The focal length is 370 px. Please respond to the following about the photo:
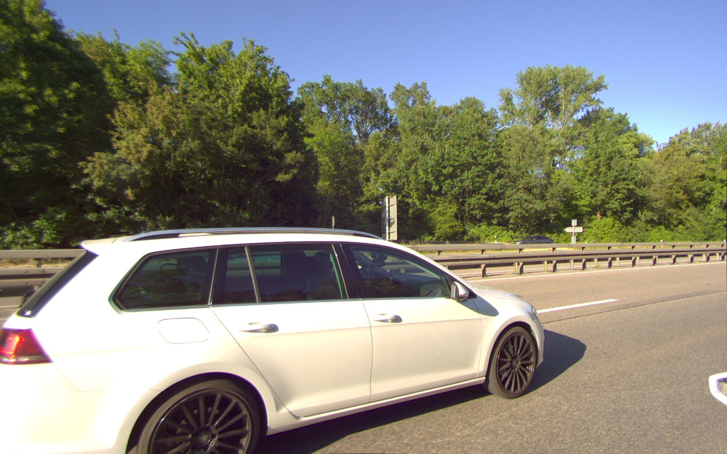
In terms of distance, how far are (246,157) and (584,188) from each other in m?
49.2

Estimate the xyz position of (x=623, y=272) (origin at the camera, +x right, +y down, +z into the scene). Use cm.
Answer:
(884, 141, 1283)

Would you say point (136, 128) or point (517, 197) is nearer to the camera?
point (136, 128)

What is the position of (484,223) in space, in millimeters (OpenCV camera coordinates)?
(16322, -913, 51376)

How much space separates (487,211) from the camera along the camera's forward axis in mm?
51463

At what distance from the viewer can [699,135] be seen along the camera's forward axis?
7172cm

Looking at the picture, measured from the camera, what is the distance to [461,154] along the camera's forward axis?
4746 cm

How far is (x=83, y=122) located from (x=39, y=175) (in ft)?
11.5

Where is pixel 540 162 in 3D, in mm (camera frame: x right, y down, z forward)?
(22067, -8242, 47230)

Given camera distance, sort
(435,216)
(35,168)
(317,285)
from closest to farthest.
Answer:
(317,285) → (35,168) → (435,216)

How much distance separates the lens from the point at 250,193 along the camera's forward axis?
927 inches

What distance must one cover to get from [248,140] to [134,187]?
675 centimetres

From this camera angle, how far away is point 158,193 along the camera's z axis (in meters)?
21.7

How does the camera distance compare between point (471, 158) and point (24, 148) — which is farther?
point (471, 158)

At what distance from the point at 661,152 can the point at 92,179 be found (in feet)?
246

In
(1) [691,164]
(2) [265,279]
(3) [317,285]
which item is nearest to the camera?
(2) [265,279]

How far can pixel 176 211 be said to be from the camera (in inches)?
876

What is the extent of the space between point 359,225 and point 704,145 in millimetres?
77308

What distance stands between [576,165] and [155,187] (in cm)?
5745

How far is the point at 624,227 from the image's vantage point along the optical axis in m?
54.2

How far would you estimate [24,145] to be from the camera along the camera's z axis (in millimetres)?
17501

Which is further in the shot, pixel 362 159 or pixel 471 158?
pixel 362 159

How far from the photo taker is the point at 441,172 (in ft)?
172
